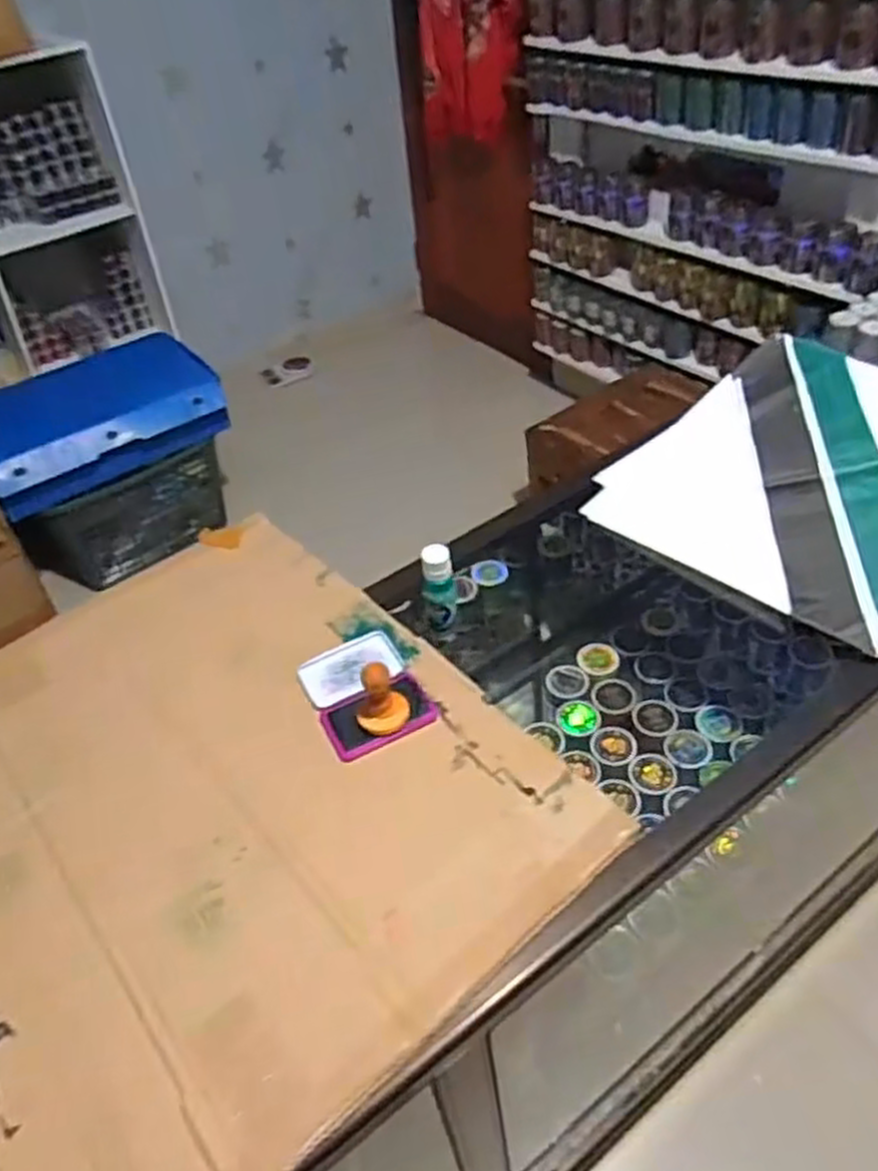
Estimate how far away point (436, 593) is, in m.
0.81
